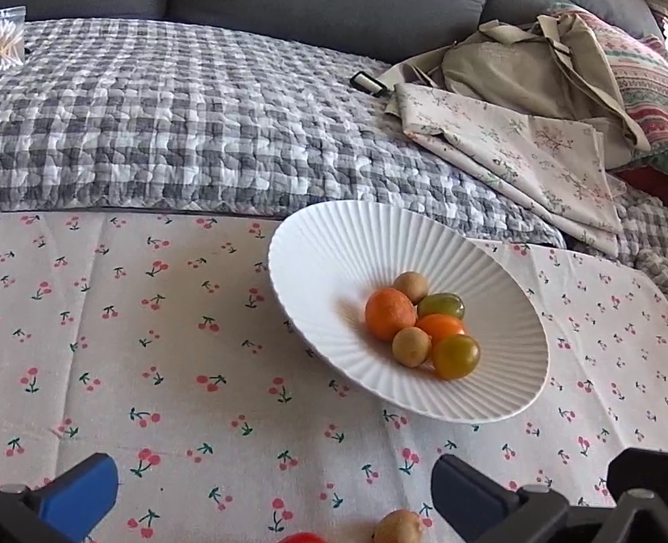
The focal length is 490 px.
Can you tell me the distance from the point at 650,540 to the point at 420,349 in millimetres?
246

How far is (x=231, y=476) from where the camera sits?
0.805 feet

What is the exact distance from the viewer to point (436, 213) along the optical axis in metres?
0.475

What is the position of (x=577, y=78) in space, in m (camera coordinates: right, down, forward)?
(0.409, -0.331, 0.702)

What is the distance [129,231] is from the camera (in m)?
0.376

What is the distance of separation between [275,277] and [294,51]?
59.2 centimetres

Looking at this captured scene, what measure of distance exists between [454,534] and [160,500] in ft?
0.550

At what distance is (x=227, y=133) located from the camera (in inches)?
17.01

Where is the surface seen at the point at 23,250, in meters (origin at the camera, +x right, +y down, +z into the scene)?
(-0.242, -0.024, 0.331)

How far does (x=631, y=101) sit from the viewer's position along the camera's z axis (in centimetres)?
66.1

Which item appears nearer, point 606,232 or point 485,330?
point 485,330

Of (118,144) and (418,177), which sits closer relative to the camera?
(118,144)

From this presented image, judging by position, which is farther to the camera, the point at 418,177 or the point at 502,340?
the point at 418,177

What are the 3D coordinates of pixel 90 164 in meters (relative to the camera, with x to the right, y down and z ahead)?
(-0.207, -0.100, 0.381)

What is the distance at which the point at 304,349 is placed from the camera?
1.068 feet

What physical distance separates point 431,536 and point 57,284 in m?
0.303

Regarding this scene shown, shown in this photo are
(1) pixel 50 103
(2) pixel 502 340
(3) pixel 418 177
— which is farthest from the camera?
(3) pixel 418 177

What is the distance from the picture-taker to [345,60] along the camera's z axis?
799 millimetres

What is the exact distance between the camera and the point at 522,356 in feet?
1.109

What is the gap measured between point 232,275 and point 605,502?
329mm

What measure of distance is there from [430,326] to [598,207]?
14.78 inches

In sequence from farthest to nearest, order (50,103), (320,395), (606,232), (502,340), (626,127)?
(626,127), (606,232), (50,103), (502,340), (320,395)

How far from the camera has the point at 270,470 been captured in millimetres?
254
